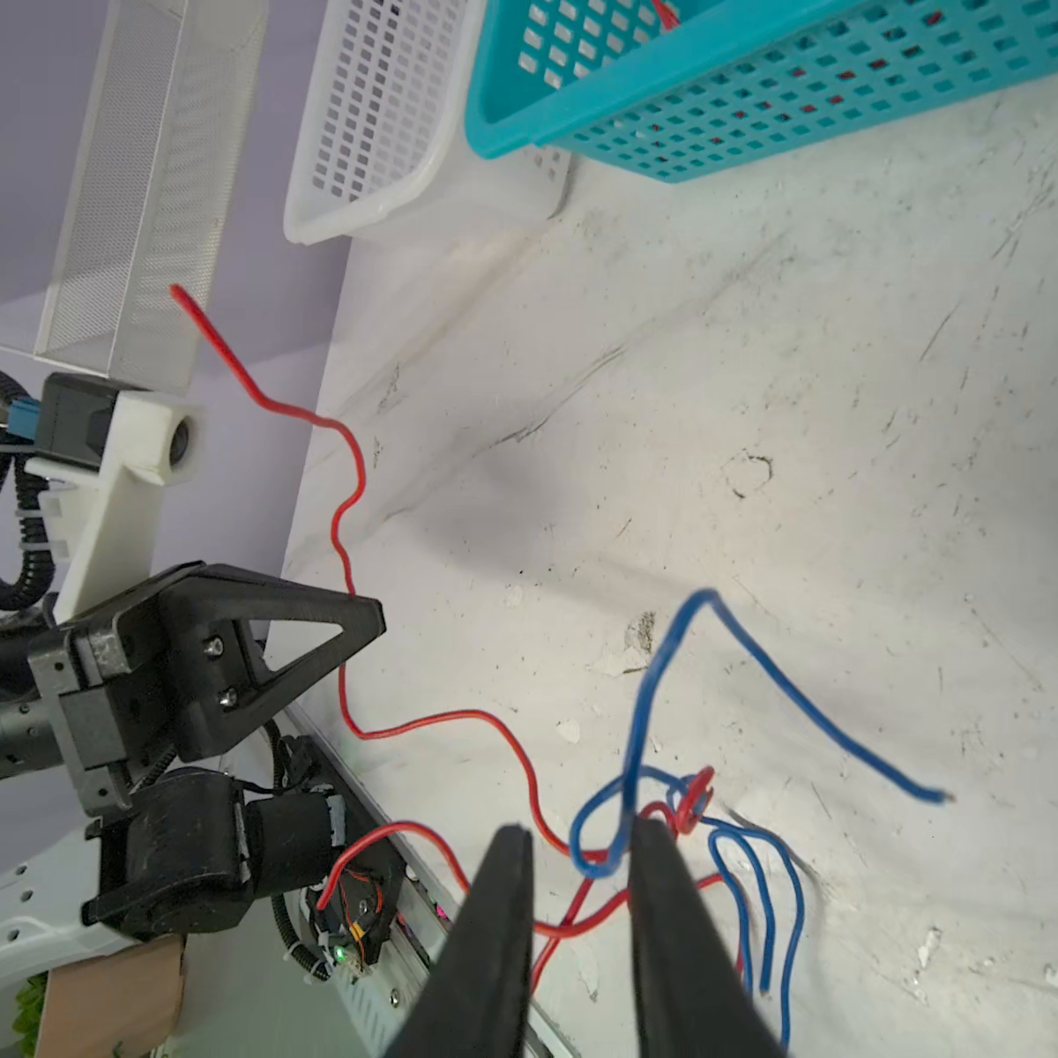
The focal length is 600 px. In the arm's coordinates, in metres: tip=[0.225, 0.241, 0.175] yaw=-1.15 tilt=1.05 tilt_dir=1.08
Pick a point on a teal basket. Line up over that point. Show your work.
Teal basket: pixel (770, 75)
Where the gripper would land: (912, 768)
Offset right in the image ≈ 0.012 m (measured parallel to the ground, though from here the point appears left of the landing spot)
Offset up in the image ≈ 0.211 m
Image right, in the arm's axes = (cos(yaw), sin(yaw)) = (cos(-1.15), sin(-1.15)) = (0.408, -0.913)
Image up, in the arm's axes = (-sin(yaw), cos(yaw)) = (0.913, 0.408)
Move = offset right × image right + offset up × image up = 0.012 × (0.408, -0.913) + 0.211 × (0.913, 0.408) = (0.198, 0.075) m
Target = tip + move = (0.225, 0.241) + (0.198, 0.075) = (0.423, 0.316) m
Distance to move = √(0.198² + 0.075²) = 0.212 m
Already lined up (within 0.02 m)? 0.212 ≥ 0.02, so no
